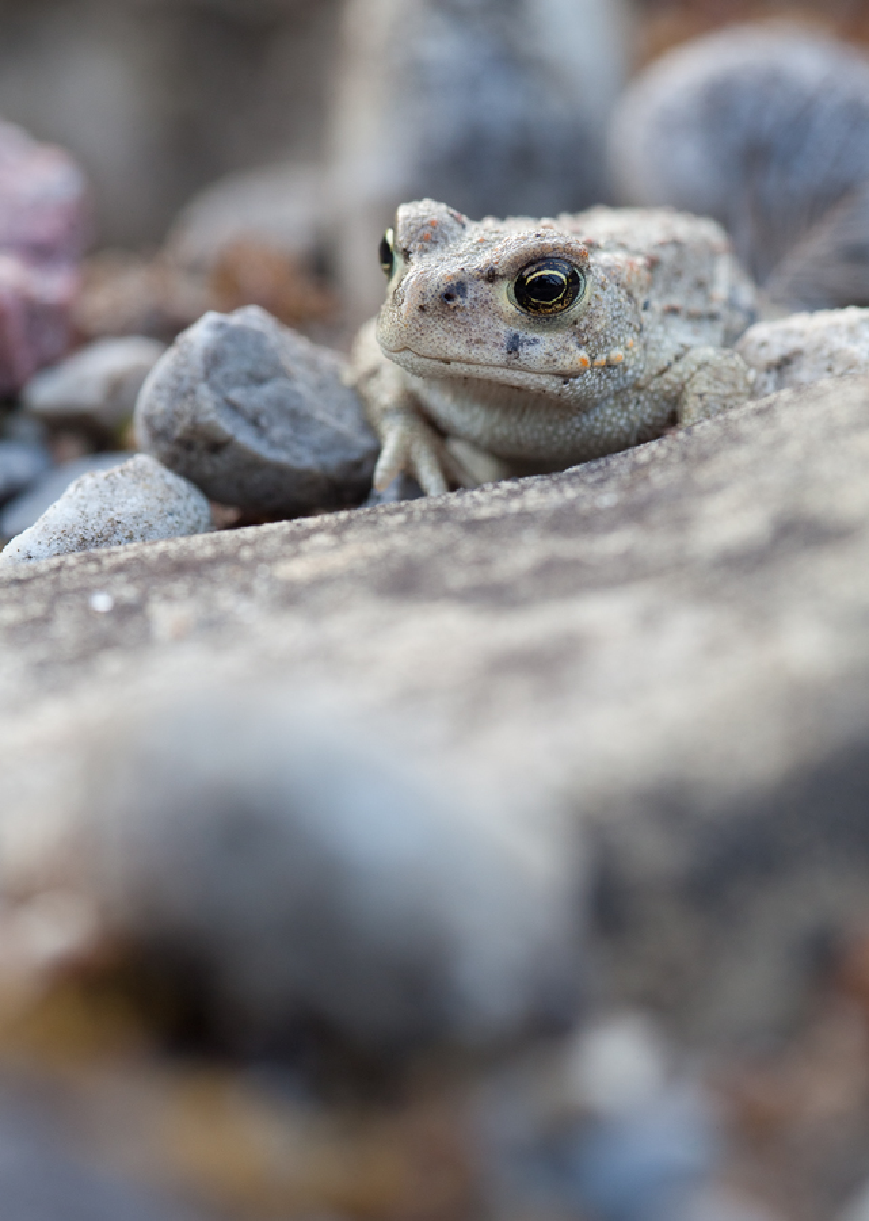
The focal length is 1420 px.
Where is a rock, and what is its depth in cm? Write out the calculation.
Pixel: (326, 878)
Edge pixels: (94, 773), (574, 984)
Apparent span = sqrt((574 - 94)^2 + (984 - 773)^2) = 524 px
Actual span ≈ 4.5 cm
Depth = focal length * actual span / apparent span = 1420 * 4.5 / 524 = 12.2 cm
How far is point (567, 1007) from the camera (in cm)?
12.3
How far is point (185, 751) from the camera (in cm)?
12.4
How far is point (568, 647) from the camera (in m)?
0.146
